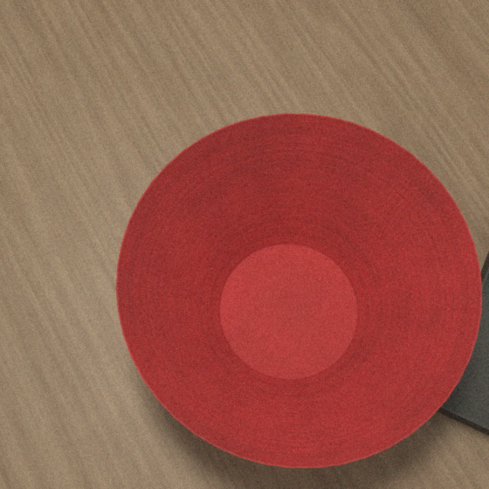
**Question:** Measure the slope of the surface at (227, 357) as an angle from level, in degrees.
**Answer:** 53

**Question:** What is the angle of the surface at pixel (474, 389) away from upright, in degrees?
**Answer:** 90

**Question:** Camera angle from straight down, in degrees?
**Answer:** 18

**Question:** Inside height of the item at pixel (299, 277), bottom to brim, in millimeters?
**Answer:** 102

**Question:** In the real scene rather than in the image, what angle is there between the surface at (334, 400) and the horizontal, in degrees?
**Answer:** 55

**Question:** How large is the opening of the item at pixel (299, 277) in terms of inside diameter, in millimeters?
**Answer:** 249

